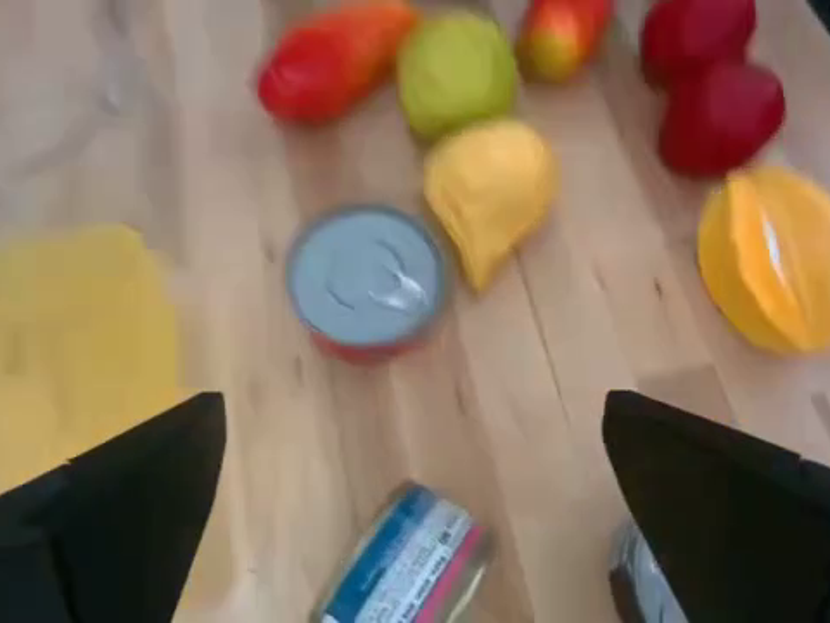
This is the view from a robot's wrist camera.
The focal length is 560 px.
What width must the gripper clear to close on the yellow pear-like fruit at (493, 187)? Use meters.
Around 0.068 m

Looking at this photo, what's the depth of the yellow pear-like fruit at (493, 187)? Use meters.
Around 0.300 m

